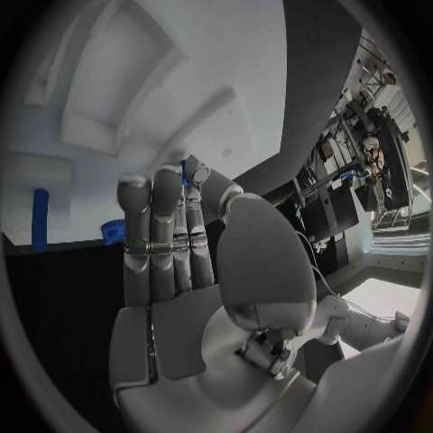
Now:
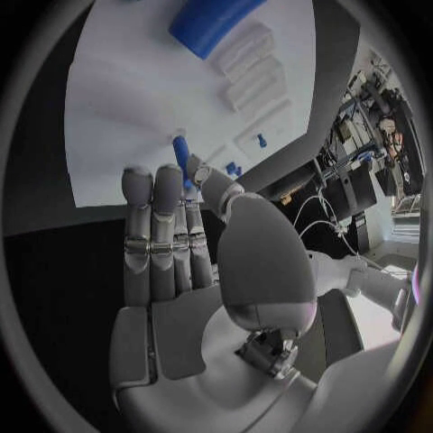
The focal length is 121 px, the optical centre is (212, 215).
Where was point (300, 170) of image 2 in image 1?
[279, 189]
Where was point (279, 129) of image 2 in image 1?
[227, 148]
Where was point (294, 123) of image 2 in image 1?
[256, 137]
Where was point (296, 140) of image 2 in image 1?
[265, 161]
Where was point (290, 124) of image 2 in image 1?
[247, 139]
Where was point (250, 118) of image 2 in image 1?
[149, 138]
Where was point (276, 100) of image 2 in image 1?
[198, 93]
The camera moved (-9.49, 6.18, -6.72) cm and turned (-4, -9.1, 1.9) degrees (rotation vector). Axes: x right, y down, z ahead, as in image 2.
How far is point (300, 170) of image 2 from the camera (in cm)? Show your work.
Match in image 1: (279, 189)
Lens distortion: too large to triangulate
Estimated depth ≈ 104.0 cm
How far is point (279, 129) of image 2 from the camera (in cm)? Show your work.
Match in image 1: (227, 148)
Lens distortion: too large to triangulate
Estimated depth ≈ 19.4 cm
